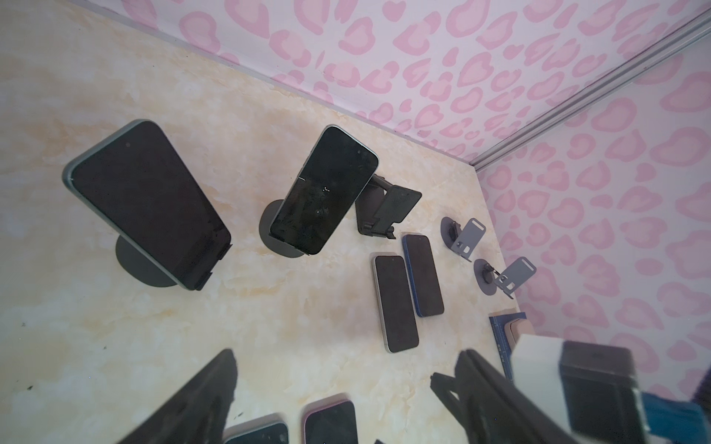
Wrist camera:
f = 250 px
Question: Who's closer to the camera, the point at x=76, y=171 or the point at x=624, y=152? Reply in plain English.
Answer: Between the point at x=76, y=171 and the point at x=624, y=152, the lens is nearest to the point at x=76, y=171.

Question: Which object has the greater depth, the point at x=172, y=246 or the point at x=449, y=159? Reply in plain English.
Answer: In this photo, of the point at x=172, y=246 and the point at x=449, y=159, the more distant one is the point at x=449, y=159.

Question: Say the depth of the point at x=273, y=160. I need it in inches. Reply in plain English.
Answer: The point at x=273, y=160 appears at a camera distance of 15.8 inches.

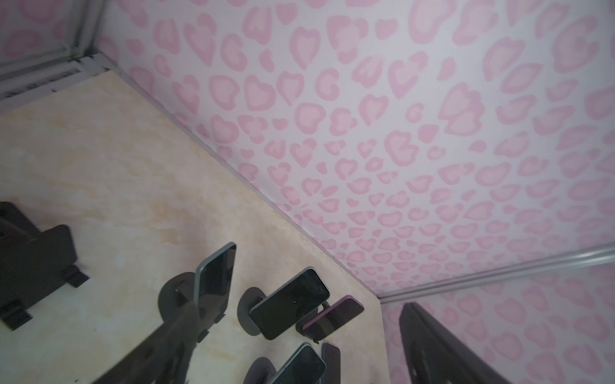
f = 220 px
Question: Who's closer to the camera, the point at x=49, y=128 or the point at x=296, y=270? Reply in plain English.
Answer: Between the point at x=49, y=128 and the point at x=296, y=270, the lens is nearest to the point at x=49, y=128.

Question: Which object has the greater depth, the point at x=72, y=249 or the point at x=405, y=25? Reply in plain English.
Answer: In this photo, of the point at x=72, y=249 and the point at x=405, y=25, the more distant one is the point at x=405, y=25.

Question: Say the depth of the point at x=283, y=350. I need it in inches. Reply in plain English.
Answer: The point at x=283, y=350 appears at a camera distance of 18.7 inches.

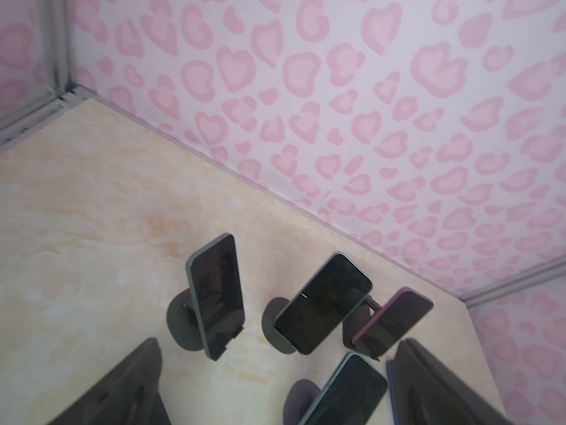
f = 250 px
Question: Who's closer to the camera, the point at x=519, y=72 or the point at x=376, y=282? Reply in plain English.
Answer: Between the point at x=519, y=72 and the point at x=376, y=282, the lens is nearest to the point at x=519, y=72.

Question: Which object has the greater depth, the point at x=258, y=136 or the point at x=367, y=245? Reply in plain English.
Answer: In this photo, of the point at x=258, y=136 and the point at x=367, y=245, the more distant one is the point at x=367, y=245.

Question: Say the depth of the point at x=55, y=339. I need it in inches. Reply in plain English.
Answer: The point at x=55, y=339 appears at a camera distance of 10.9 inches.

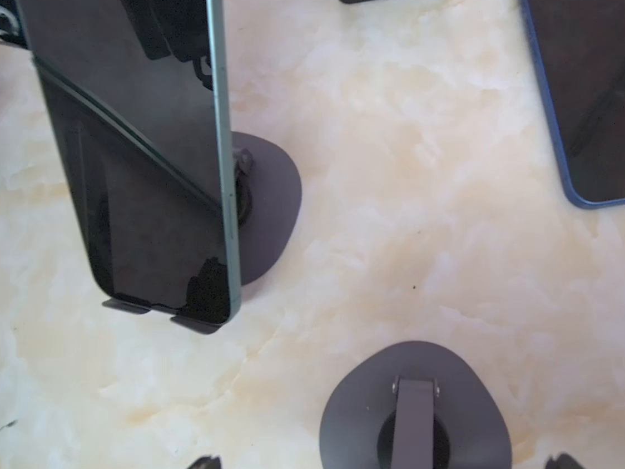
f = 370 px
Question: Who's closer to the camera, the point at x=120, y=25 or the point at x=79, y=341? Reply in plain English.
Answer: Between the point at x=120, y=25 and the point at x=79, y=341, the lens is nearest to the point at x=120, y=25.

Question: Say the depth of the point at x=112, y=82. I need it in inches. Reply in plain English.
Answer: The point at x=112, y=82 appears at a camera distance of 5.9 inches.

